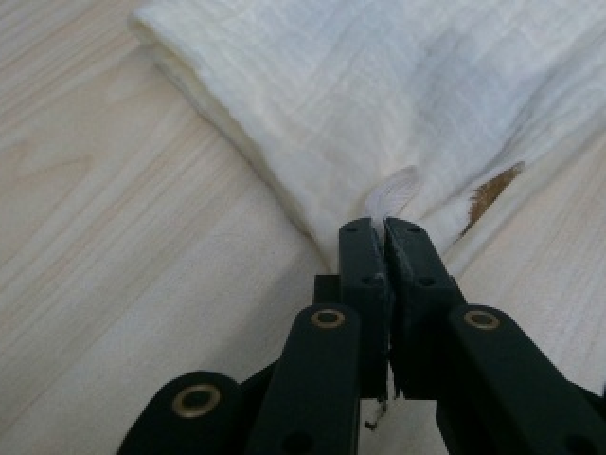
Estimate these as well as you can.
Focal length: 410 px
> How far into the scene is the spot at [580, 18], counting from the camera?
Roughly 5.9 inches from the viewpoint.
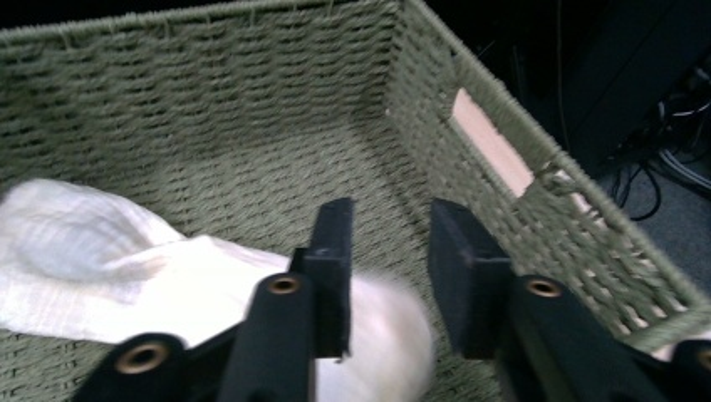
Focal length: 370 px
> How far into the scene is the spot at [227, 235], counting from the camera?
Roughly 10.4 inches from the viewpoint.
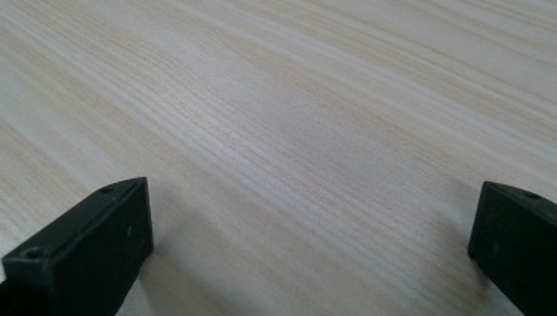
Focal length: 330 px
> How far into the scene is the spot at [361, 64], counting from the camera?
Roughly 5.2 inches from the viewpoint.
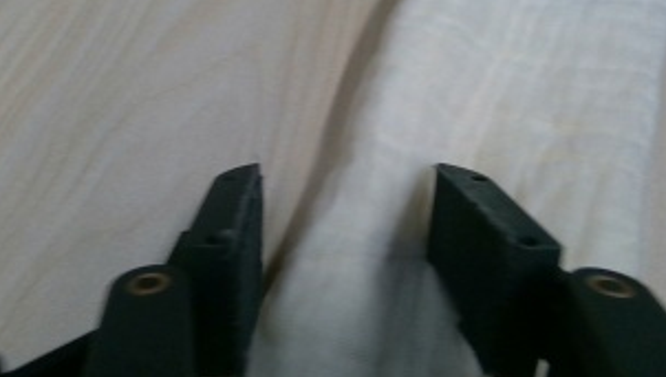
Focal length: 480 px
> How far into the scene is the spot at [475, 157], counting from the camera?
Roughly 4.2 inches from the viewpoint.
